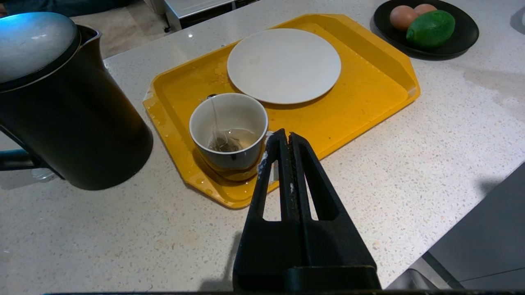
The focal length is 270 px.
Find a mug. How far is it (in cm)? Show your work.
Pixel: (241, 112)
Edges: (216, 172), (236, 93)
Span in pixels = √((236 − 216)² + (172 − 93)²) = 81 px
Real span ≈ 10.0 cm
Depth = focal length × real span / span in pixels = 270 × 10.0 / 81 = 33.3 cm
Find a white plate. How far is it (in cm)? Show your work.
Pixel: (283, 60)
Edges: (227, 66), (340, 66)
Span in pixels = 340 − 227 = 113 px
Real span ≈ 20.2 cm
Depth = focal length × real span / span in pixels = 270 × 20.2 / 113 = 48.3 cm
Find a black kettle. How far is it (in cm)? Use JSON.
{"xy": [71, 120], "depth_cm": 27.9}
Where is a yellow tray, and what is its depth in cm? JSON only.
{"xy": [376, 88], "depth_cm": 46.4}
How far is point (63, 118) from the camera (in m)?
0.27
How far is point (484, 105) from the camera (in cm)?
44.3
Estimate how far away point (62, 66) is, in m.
0.25
